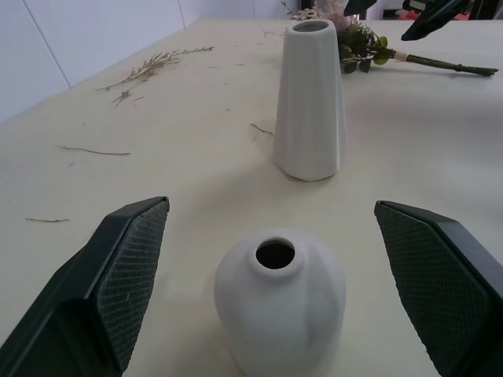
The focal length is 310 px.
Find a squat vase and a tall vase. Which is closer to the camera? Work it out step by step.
Squat vase: pixel (278, 310), depth ≈ 12.4 cm
Tall vase: pixel (309, 98), depth ≈ 26.5 cm
Depths: 12.4 < 26.5
Closer: squat vase
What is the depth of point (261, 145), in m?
0.37
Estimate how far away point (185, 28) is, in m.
0.92
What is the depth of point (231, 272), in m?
0.14
